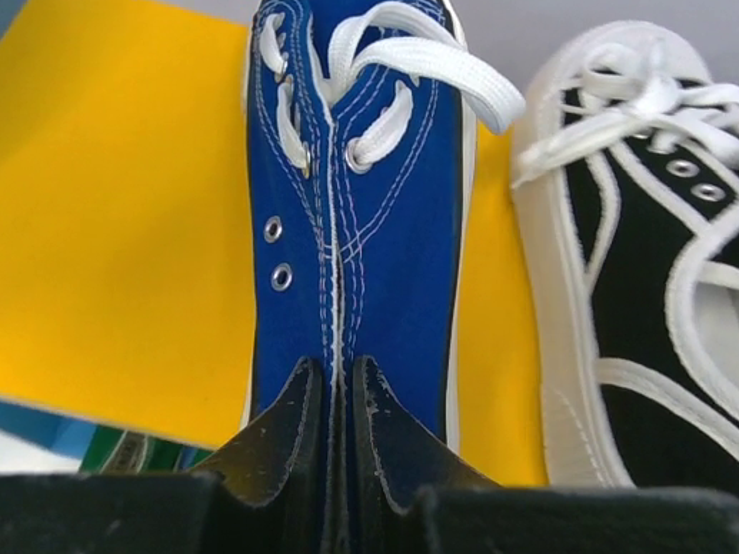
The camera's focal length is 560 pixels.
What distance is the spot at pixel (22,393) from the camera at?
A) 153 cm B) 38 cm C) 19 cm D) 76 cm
C
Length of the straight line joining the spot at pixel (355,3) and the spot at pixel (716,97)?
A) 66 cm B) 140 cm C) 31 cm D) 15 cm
D
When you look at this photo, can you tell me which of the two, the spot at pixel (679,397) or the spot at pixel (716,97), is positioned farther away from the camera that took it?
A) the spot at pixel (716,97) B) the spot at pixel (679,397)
A
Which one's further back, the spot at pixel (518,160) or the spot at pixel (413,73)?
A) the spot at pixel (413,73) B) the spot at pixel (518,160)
B
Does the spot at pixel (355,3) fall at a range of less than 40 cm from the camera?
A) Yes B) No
A
